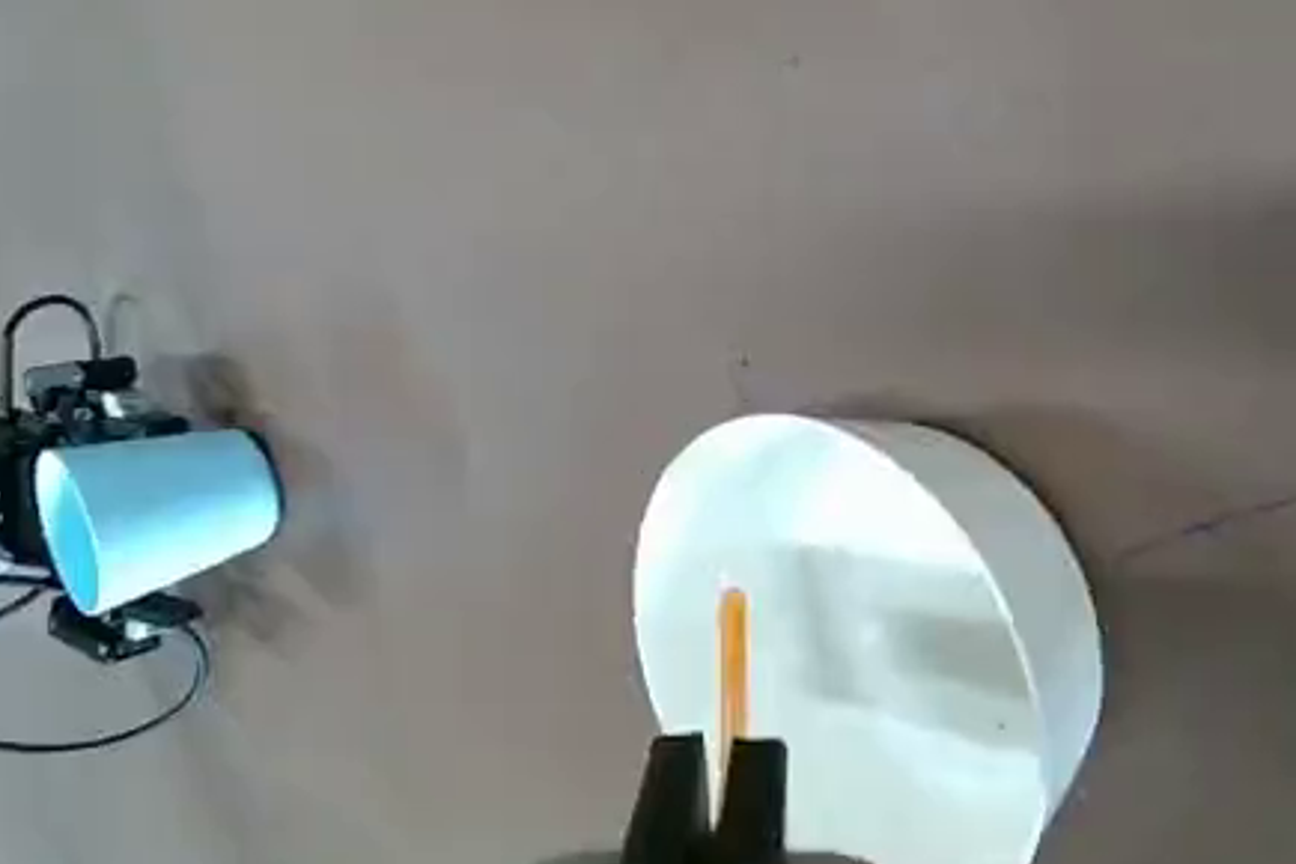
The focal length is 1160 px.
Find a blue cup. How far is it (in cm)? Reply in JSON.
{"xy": [153, 516], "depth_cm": 49.0}
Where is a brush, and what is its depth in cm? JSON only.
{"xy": [734, 680], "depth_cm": 19.8}
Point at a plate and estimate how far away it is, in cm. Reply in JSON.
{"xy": [865, 648], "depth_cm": 29.4}
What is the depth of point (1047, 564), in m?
0.236
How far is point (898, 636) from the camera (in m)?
0.286
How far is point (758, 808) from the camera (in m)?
0.128
